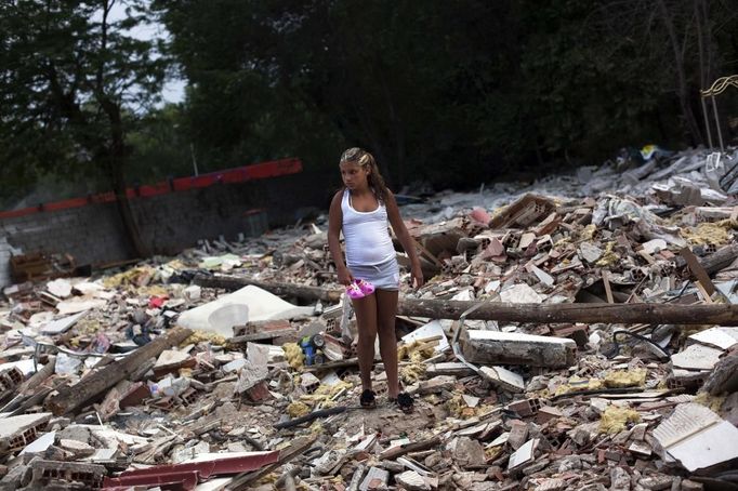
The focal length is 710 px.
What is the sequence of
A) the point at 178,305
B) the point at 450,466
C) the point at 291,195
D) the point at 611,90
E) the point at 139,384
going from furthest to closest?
the point at 291,195
the point at 611,90
the point at 178,305
the point at 139,384
the point at 450,466

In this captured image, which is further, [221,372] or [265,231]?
[265,231]

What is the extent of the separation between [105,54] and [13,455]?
49.8ft

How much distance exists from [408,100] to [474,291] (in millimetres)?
17166

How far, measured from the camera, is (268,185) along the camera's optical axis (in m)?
23.3

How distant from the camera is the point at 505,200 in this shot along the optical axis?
14797 millimetres

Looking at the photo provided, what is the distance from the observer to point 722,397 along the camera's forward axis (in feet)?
12.1

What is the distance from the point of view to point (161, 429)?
526cm

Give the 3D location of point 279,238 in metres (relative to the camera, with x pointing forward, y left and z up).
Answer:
(18.39, 2.30, 0.18)

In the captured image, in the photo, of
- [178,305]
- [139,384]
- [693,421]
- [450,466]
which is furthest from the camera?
[178,305]

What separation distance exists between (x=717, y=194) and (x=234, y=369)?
6.72 metres

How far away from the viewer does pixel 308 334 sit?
21.4 feet

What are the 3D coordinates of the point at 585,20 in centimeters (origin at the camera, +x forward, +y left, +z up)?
(1808, -549, 571)

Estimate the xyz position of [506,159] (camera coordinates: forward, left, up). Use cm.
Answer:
(2234, -431, 269)

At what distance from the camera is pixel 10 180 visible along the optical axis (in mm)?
18750

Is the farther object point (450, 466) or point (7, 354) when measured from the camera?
point (7, 354)

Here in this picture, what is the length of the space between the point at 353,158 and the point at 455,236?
4064 millimetres

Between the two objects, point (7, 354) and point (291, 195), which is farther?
point (291, 195)

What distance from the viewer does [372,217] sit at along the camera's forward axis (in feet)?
14.9

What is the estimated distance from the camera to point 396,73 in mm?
23062

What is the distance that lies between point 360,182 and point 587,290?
2879 millimetres

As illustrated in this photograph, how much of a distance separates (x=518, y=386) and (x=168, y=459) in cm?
236

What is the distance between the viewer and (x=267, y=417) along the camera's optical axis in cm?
525
